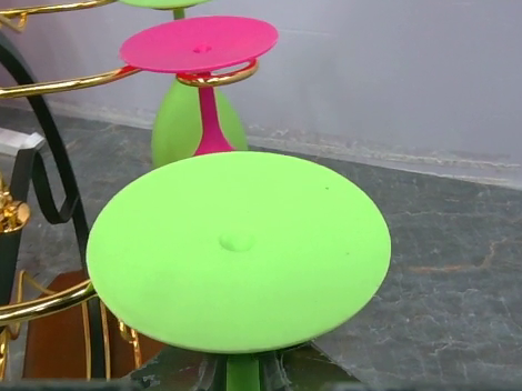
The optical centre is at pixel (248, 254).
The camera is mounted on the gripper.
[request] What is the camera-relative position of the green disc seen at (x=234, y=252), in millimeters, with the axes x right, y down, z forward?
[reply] (-3, 0, 104)
